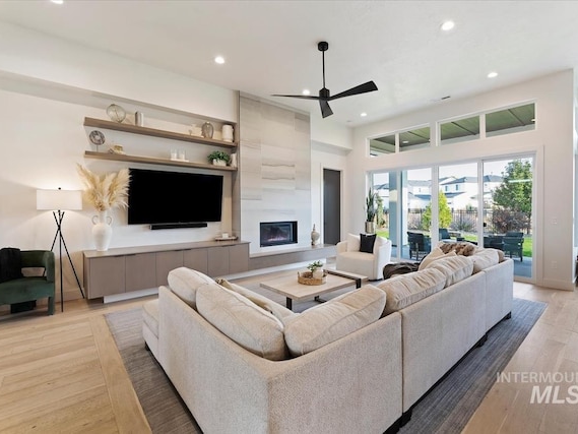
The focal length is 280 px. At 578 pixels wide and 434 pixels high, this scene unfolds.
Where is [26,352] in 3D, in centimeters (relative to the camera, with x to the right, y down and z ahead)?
(-236, 122, 263)

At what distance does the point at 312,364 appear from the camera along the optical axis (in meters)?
1.15

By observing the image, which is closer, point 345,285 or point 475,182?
point 345,285

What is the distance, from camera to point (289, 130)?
19.8 feet

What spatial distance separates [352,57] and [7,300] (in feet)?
16.9

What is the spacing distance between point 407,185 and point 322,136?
7.67ft

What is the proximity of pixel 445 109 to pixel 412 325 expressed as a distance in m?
5.60

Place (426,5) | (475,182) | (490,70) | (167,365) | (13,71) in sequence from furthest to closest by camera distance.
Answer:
(475,182) > (490,70) > (13,71) > (426,5) > (167,365)

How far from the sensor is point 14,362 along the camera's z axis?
2.47 m

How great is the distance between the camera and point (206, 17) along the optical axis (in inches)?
127

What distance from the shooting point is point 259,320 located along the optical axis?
52.7 inches

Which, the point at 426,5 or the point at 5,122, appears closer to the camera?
the point at 426,5

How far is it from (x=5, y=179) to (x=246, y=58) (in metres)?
3.47

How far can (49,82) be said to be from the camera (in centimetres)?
373

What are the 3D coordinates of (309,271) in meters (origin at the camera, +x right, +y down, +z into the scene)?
(0.26, 0.67, 3.49)

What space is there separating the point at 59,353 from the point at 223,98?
432 centimetres

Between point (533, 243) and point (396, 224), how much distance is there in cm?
262

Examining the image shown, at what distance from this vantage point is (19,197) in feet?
12.2

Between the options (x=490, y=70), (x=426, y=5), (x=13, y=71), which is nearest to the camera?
(x=426, y=5)

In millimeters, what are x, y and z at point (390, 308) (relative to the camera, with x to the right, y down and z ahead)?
(608, 544, 1677)

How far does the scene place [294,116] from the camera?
6.12 m

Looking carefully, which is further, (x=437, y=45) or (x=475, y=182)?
(x=475, y=182)

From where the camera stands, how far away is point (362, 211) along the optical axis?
7.43m
